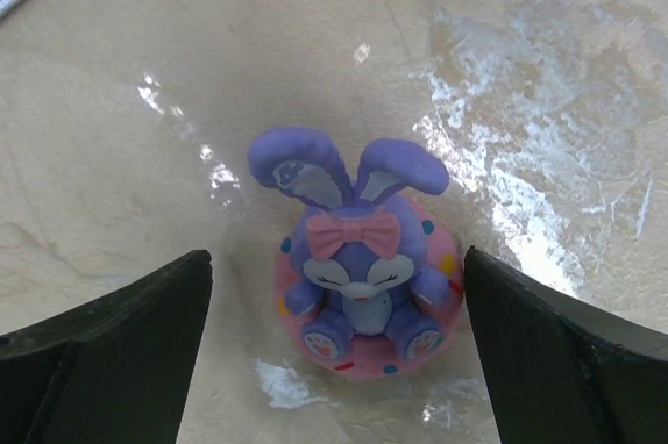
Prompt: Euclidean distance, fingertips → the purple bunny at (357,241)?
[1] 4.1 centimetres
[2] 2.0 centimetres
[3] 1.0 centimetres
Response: [1] 4.1 centimetres

